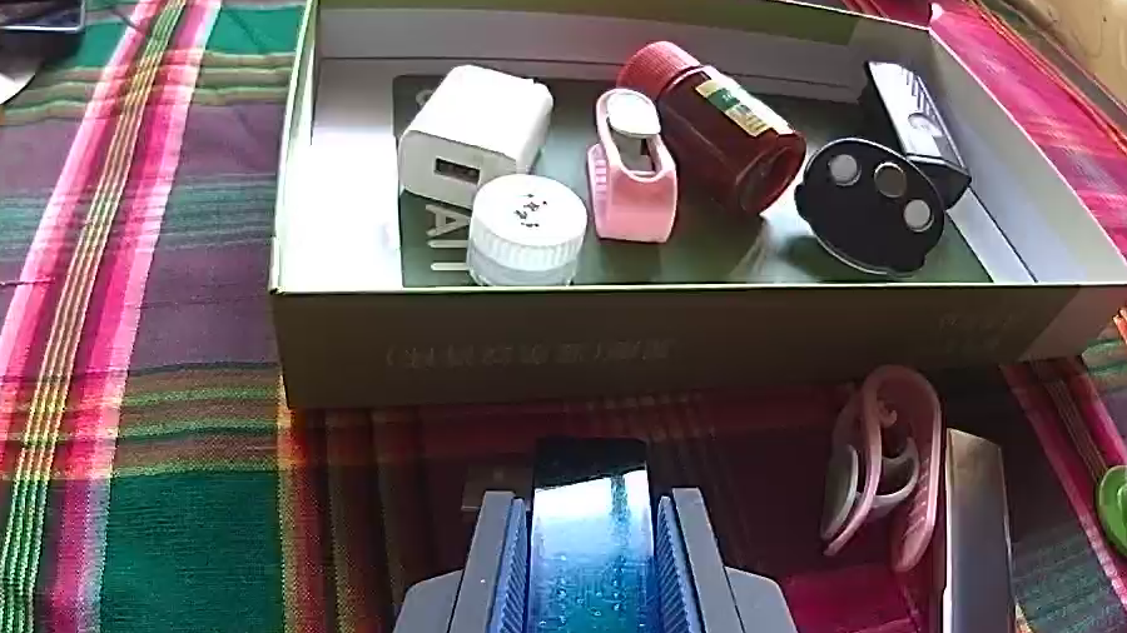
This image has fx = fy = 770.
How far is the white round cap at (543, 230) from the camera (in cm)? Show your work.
True size: about 2.7 cm
Endpoints: (468, 230), (585, 230)
Size in pixels = 585 - 468 = 117 px
Depth = focal length * true size / size in pixels = 770 * 2.7 / 117 = 17.8 cm
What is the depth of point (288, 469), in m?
0.146
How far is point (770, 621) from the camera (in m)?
0.088
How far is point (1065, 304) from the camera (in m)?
0.190
